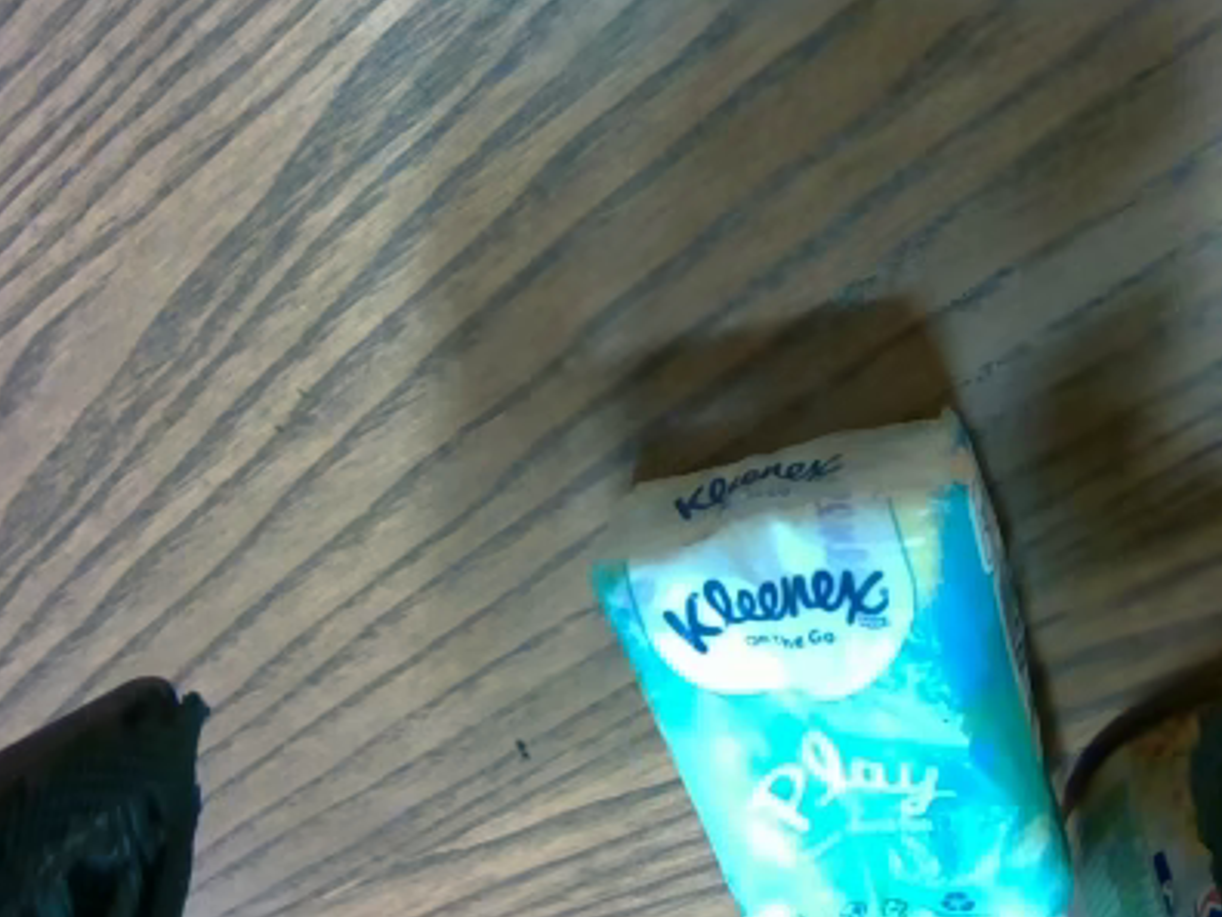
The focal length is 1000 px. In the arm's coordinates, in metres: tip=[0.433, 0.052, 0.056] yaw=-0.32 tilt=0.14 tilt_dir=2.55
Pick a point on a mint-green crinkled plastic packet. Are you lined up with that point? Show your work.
Mint-green crinkled plastic packet: at (800, 585)
Spot straight below the gripper: (758, 532)
Offset right in the picture ≈ 0.006 m
Offset up in the picture ≈ -0.006 m
Picture right, in the arm's axes = (cos(yaw), sin(yaw)) = (cos(-0.32), sin(-0.32)) = (0.949, -0.315)
Picture up, in the arm's axes = (-sin(yaw), cos(yaw)) = (0.315, 0.949)
Move = offset right * picture right + offset up * picture up = 0.006 * (0.949, -0.315) + (-0.006) * (0.315, 0.949) = (0.004, -0.008) m
New position = tip + move = (0.433, 0.052) + (0.004, -0.008) = (0.437, 0.044) m
Distance to move = sqrt(0.004^2 + (-0.008)^2) = 0.009 m
Lined up (within 0.02 m)? 0.009 < 0.02, so yes
